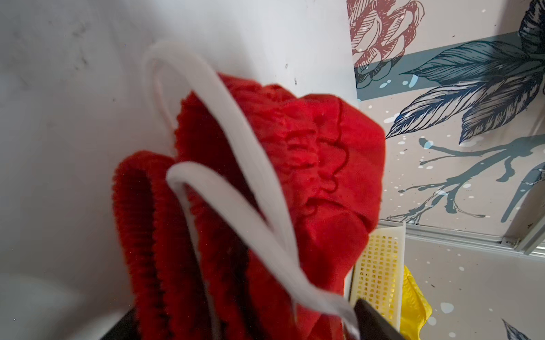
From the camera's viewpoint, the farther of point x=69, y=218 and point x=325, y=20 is point x=325, y=20.
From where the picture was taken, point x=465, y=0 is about 41.4 cm away.
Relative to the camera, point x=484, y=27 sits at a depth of 43.6 cm.
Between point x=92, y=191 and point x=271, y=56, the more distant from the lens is point x=271, y=56.
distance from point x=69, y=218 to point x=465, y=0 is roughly 57.7 cm
